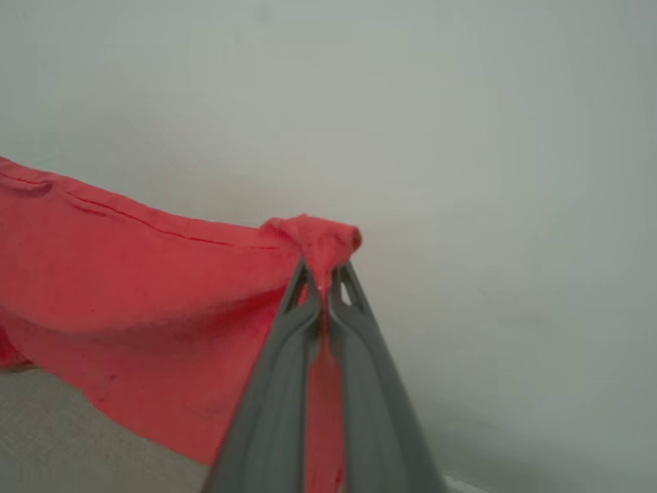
camera distance: the plain pale wall at pixel (534,171) less than the spot at (441,348)? Answer: Yes.
Next: the spot at (558,280) or the spot at (614,402), which is closer to the camera? Answer in a sentence. Answer: Between the spot at (558,280) and the spot at (614,402), the one that comes first in depth is the spot at (558,280).
Compute the depth of the spot at (584,409) in camera coordinates. Report lengths in mm. Answer in a sentence. Answer: The distance from the camera to the spot at (584,409) is 351mm.
